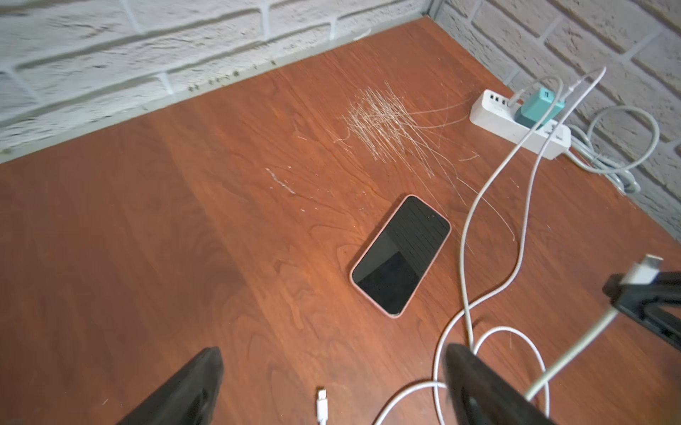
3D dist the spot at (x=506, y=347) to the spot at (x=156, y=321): 38.5 centimetres.
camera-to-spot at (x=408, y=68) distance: 43.8 centimetres.
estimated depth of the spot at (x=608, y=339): 30.0 centimetres.
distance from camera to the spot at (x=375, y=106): 39.0 centimetres.
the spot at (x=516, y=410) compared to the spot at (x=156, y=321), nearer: The spot at (x=516, y=410).
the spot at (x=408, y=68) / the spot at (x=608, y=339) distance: 47.3 centimetres.
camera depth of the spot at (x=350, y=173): 33.6 centimetres.
